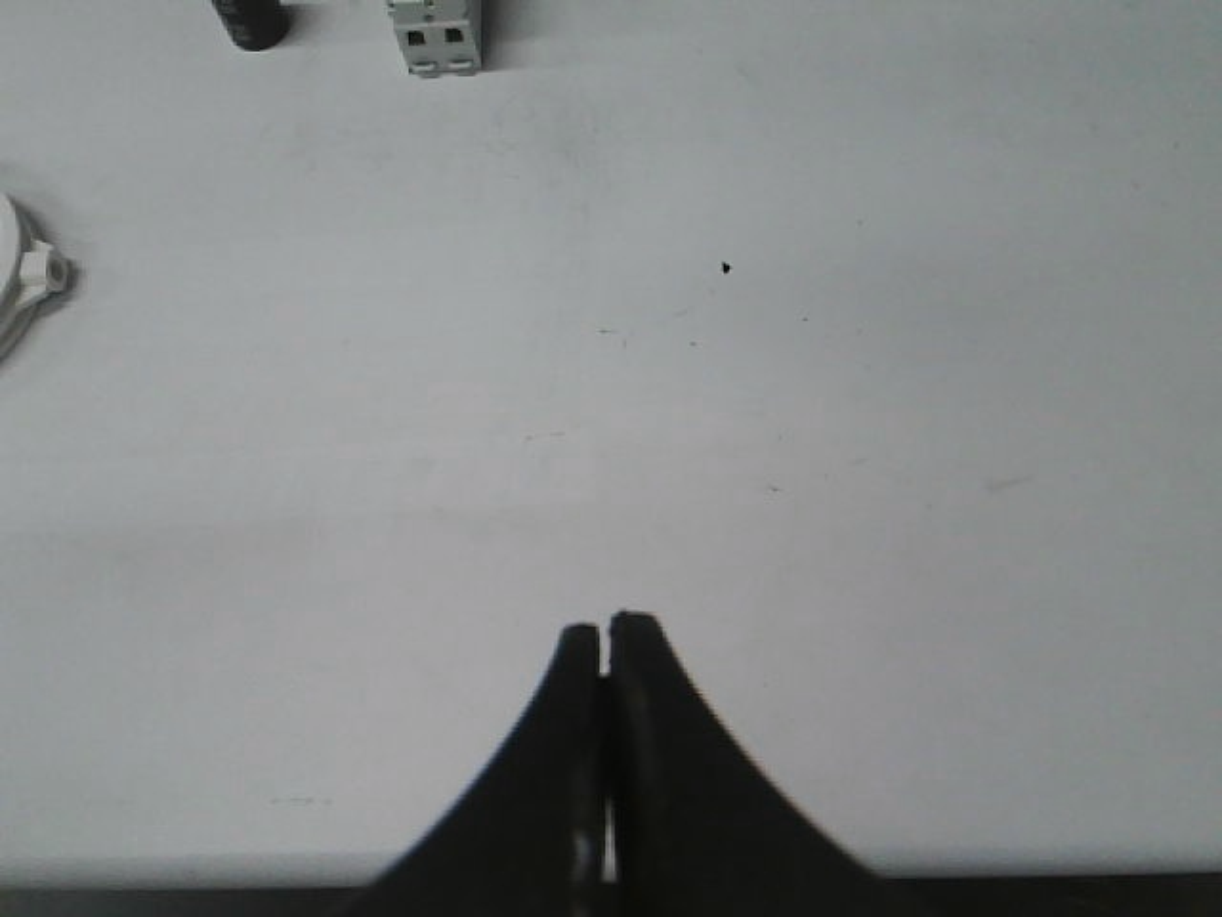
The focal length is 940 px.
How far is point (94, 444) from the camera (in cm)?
37.8
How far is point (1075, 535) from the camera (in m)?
0.334
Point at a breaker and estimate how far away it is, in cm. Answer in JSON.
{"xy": [426, 42], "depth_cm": 43.8}
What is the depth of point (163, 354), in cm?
39.5
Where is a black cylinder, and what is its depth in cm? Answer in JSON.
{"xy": [249, 29], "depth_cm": 45.7}
